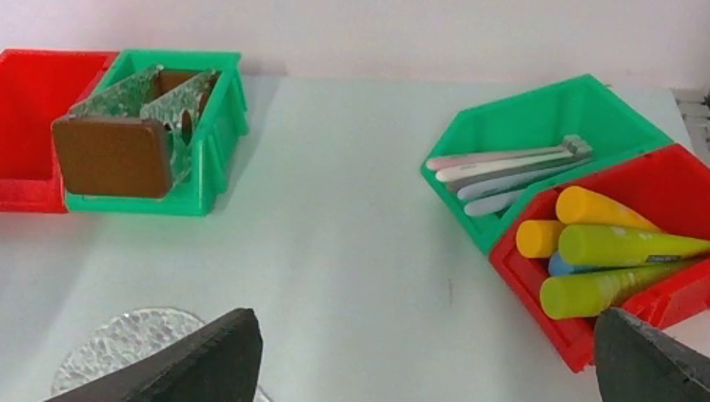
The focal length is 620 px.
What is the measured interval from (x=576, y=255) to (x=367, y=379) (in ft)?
0.57

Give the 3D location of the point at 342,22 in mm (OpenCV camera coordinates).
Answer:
(-11, -199, 717)

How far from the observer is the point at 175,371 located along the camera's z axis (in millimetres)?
104

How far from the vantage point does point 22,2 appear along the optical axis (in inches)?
29.86

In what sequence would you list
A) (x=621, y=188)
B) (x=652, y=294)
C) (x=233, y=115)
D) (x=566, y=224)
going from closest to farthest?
1. (x=652, y=294)
2. (x=566, y=224)
3. (x=621, y=188)
4. (x=233, y=115)

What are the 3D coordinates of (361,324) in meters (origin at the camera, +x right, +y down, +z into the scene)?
(0.006, 0.097, 0.481)

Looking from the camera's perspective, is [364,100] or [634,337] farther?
[364,100]

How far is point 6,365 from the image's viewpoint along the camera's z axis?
19.05 inches

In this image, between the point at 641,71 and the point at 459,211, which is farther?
the point at 641,71

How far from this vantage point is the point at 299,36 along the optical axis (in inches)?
28.95

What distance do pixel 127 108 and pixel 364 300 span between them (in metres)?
0.27

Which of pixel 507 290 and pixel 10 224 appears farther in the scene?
pixel 10 224

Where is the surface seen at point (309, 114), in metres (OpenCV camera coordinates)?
(-0.047, -0.093, 0.695)

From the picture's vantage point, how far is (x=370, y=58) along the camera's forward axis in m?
0.74

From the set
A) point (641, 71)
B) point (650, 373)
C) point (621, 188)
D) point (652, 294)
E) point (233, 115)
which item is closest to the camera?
point (650, 373)

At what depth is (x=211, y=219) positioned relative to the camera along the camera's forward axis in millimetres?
584

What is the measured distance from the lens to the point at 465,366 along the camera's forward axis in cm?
44.4

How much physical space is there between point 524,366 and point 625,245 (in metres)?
0.12

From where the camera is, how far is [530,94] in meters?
0.56

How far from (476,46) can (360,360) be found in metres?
0.41

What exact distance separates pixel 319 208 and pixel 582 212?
250 millimetres

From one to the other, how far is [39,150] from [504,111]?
476 mm

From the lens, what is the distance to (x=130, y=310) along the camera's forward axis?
0.51 meters
